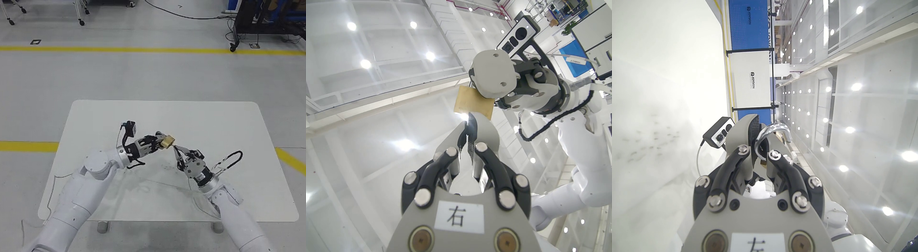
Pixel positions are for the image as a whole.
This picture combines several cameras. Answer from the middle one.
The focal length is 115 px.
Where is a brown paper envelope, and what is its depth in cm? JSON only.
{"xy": [471, 103], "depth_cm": 12.2}
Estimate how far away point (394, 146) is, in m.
2.56
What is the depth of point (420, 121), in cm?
308.0
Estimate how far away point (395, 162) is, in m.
2.42
